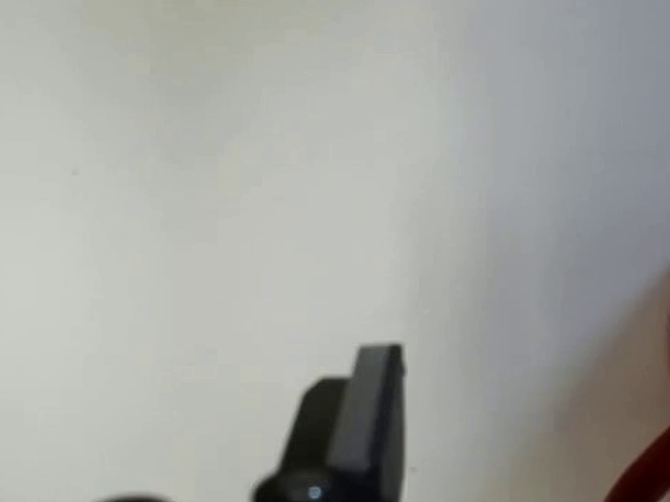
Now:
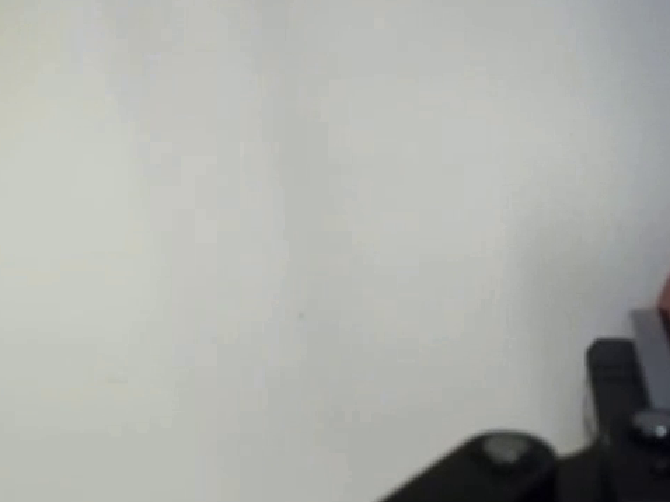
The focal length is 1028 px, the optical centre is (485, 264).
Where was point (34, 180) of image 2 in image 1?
[347, 130]
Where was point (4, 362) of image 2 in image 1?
[283, 290]
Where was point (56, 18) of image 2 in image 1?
out of view
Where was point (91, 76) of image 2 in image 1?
[421, 47]
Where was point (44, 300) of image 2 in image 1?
[334, 239]
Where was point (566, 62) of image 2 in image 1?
out of view
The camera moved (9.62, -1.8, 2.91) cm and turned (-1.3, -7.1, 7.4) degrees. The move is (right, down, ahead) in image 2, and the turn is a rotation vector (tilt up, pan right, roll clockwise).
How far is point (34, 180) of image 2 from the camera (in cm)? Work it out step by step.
In image 1: (347, 130)
Lens distortion: small
Without the rotation = (347, 130) rotated by (1.3, 7.1, -7.4) degrees = (457, 118)
Disparity in x = 457 - 34 = 423 px
Pixels from centre = 457 - 485 = -28 px
Depth = (focal length * move right - pixels from centre * move ahead) / disparity = (1028 * 9.62 - (-28) * 2.91) / 423 = (9889.36 - (-81.48)) / 423 = 9970.84 / 423 = 23.6 cm
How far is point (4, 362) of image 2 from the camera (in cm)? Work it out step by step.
In image 1: (283, 290)
Lens distortion: small
Without the rotation = (283, 290) rotated by (1.3, 7.1, -7.4) degrees = (416, 284)
Disparity in x = 416 - 4 = 412 px
Pixels from centre = 416 - 485 = -69 px
Depth = (focal length * move right - pixels from centre * move ahead) / disparity = (1028 * 9.62 - (-69) * 2.91) / 412 = (9889.36 - (-200.79)) / 412 = 10090.15 / 412 = 24.5 cm
